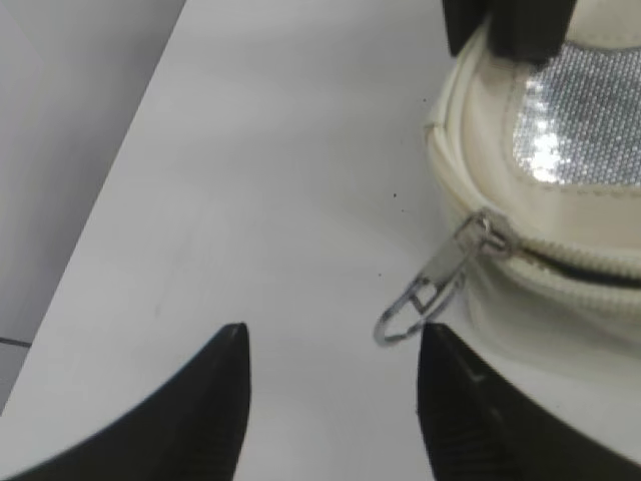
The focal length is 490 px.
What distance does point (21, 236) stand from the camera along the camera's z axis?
0.346 metres

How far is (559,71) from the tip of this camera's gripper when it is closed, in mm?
93

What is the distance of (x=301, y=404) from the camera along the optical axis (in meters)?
0.255

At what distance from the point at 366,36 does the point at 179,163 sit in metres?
0.157

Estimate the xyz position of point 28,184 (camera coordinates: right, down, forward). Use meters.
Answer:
(-0.204, -0.027, 0.347)

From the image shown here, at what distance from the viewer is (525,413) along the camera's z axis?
3.12 inches

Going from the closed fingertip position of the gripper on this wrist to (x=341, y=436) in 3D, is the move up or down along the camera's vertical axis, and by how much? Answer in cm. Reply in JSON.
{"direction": "down", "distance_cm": 6.8}

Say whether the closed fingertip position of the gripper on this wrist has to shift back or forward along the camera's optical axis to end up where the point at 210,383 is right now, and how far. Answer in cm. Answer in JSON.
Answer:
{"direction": "back", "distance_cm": 3.2}

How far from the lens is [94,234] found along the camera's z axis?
1.157ft

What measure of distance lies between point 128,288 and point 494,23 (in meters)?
0.277

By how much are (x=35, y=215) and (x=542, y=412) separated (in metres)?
0.366

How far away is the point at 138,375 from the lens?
29.6 cm

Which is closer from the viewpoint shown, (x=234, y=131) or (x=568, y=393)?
(x=568, y=393)

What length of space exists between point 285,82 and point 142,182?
0.411ft

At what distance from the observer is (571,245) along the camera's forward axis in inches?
4.12

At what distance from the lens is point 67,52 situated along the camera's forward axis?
365 millimetres

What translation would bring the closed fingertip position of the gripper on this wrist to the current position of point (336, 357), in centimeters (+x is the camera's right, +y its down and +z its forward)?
(0.5, 3.4, 13.8)

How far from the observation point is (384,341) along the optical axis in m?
0.253

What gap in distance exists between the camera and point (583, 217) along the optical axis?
10.8 cm

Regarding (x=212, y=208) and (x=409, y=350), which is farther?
(x=212, y=208)

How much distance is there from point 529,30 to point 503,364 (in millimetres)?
161

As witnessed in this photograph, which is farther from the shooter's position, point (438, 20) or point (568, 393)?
point (438, 20)

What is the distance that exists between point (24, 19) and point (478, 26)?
32.6 centimetres

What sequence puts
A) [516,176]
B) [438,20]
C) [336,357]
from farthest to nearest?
[438,20] → [336,357] → [516,176]

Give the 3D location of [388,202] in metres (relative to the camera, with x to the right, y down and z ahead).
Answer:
(0.039, -0.012, 0.284)

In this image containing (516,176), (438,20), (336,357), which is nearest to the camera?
(516,176)

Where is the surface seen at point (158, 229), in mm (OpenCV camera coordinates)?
(-109, 4, 334)
